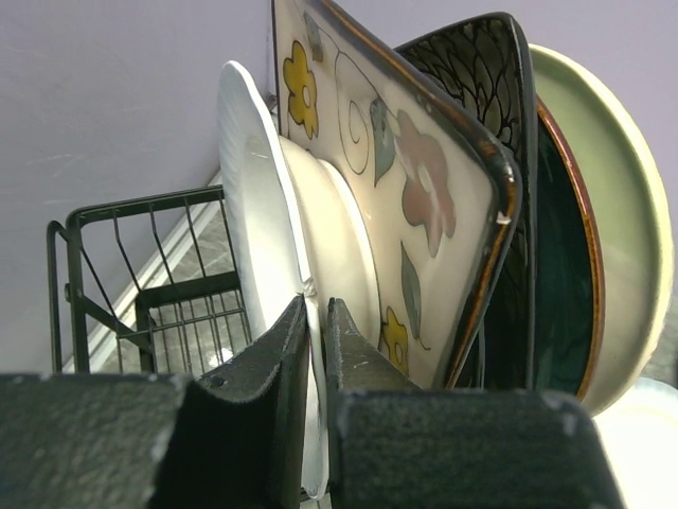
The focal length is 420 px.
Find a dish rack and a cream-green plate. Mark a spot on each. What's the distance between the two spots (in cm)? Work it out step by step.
Dish rack: at (177, 322), depth ≈ 43.2 cm
Cream-green plate: at (608, 145), depth ≈ 15.7 cm
Gap in the image plane ≈ 29.3 cm
Depth gap = 43.2 − 15.7 = 27.5 cm
Distance = √(gap in the image plane² + depth gap²) = √(29.3² + 27.5²) = 40.2 cm
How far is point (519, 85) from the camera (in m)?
0.12
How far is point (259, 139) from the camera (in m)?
0.20
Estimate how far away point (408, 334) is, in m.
0.15
